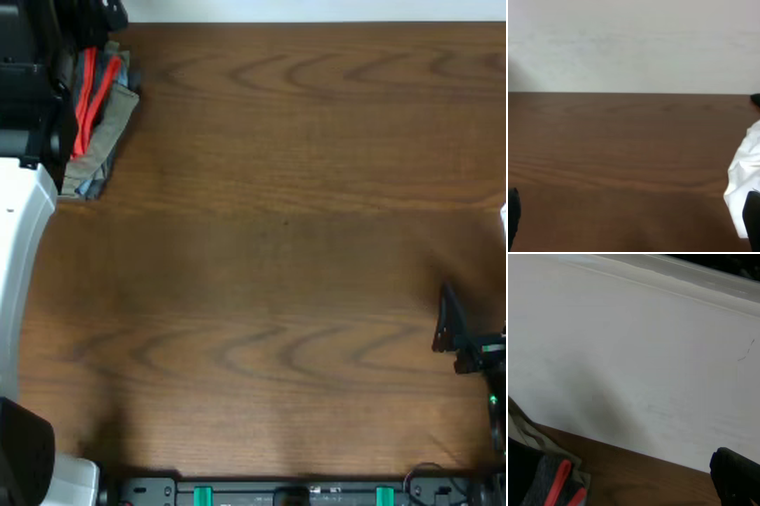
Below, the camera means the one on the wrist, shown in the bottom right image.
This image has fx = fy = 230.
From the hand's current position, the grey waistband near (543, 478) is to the left.
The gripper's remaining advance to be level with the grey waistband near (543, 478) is 15.4 cm.
